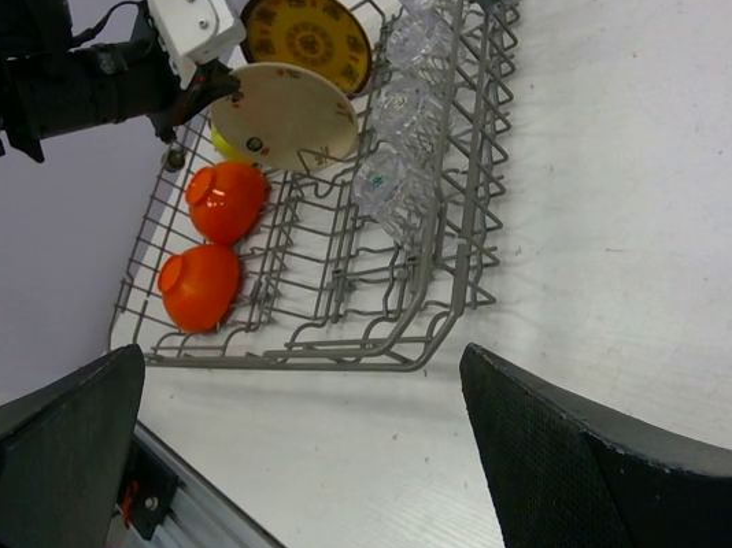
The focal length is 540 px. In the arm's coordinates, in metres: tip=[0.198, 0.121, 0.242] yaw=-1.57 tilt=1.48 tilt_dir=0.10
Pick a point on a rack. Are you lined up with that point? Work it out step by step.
Rack: at (309, 359)
Spot straight below the gripper: (617, 458)
Offset right in the picture: about -0.232 m
Offset up in the picture: about 0.124 m
Picture right, in the arm's axes = (cos(yaw), sin(yaw)) = (cos(-1.57), sin(-1.57)) = (0.001, -1.000)
Picture up, in the arm's axes = (-sin(yaw), cos(yaw)) = (1.000, 0.001)
Move = offset right * picture right + offset up * picture up = -0.232 * (0.001, -1.000) + 0.124 * (1.000, 0.001) = (0.124, 0.232) m
Target = tip + move = (0.198, 0.121) + (0.124, 0.232) = (0.322, 0.353) m
Length of the move = sqrt(0.124^2 + 0.232^2) = 0.263 m
Lined up (within 0.02 m)? 0.263 >= 0.02, so no
